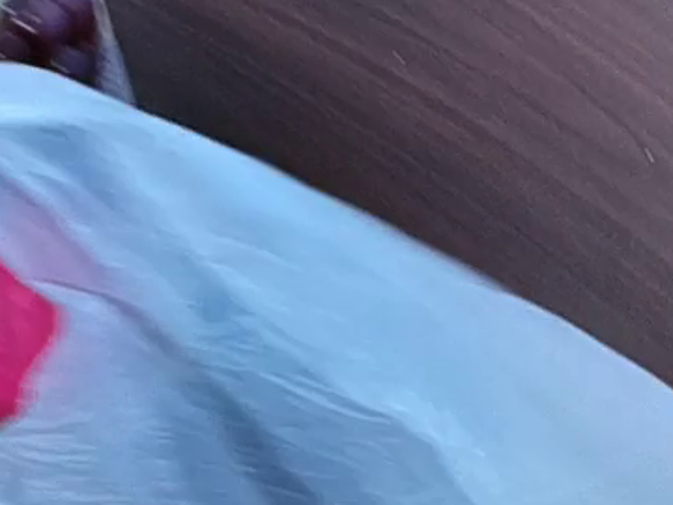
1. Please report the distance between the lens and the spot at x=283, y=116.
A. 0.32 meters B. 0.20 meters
A. 0.32 meters
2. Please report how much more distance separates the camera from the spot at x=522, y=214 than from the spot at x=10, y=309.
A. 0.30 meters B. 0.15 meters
B. 0.15 meters
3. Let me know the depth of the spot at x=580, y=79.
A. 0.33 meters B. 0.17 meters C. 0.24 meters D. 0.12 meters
A. 0.33 meters
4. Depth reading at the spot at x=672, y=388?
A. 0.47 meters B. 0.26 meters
B. 0.26 meters
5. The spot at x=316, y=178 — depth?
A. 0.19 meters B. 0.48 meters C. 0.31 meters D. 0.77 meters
C. 0.31 meters
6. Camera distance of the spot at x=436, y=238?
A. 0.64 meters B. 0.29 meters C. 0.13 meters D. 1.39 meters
B. 0.29 meters
